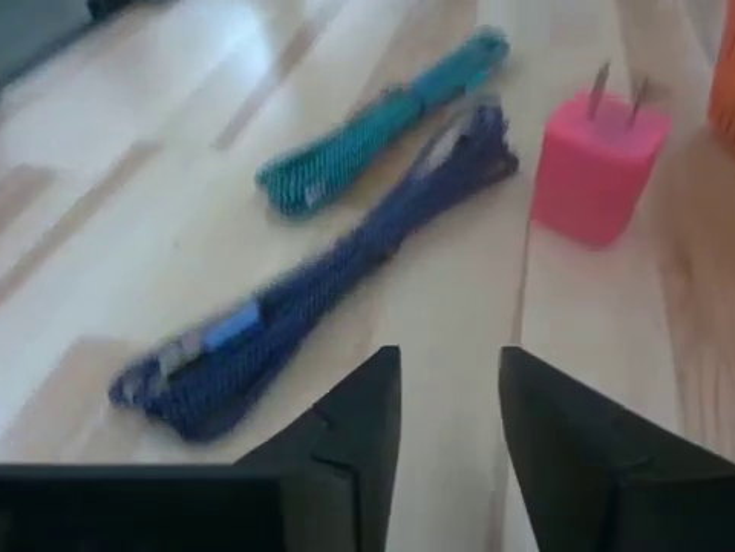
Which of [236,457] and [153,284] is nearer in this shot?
[236,457]

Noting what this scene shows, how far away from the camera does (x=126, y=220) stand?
19.7cm

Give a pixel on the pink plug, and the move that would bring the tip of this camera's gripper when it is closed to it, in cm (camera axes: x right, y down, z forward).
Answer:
[597, 166], offset (5.5, -5.4, 4.5)

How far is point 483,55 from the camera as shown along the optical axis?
252 mm

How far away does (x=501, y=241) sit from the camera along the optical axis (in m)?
0.18

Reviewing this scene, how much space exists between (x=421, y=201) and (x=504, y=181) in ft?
0.15

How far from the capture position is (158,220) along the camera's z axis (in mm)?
196

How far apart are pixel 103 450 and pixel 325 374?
6.0 cm

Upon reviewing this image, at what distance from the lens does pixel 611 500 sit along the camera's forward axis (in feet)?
0.19

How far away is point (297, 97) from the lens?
0.26m

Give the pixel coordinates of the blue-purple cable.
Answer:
(326, 276)

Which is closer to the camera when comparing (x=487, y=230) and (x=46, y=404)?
(x=46, y=404)

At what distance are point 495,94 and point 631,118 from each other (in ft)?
0.34

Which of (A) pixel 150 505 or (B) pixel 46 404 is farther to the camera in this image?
(B) pixel 46 404

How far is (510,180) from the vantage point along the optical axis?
0.658 feet

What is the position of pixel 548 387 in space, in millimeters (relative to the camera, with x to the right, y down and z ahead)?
(30, 19, 81)

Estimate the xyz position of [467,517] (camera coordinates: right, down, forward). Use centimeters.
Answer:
(2.4, 5.7, 11.5)

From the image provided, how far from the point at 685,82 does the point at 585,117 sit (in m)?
0.14

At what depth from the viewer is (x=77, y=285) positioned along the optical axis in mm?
175
